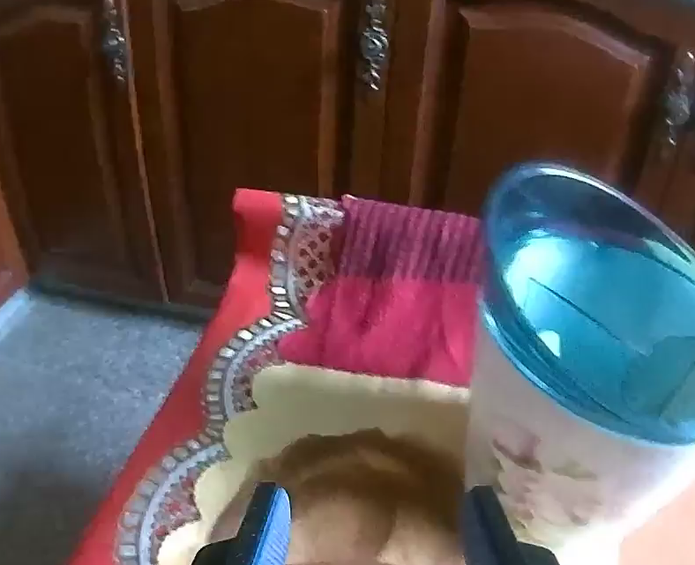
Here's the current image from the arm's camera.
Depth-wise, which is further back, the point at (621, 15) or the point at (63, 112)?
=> That would be the point at (63, 112).
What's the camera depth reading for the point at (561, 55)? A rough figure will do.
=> The camera is 61 cm from the point at (561, 55).
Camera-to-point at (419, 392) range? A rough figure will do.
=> About 30 cm.
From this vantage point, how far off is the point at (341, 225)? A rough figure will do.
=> It's about 36 cm away.
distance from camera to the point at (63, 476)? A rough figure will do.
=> Depth: 81 cm.
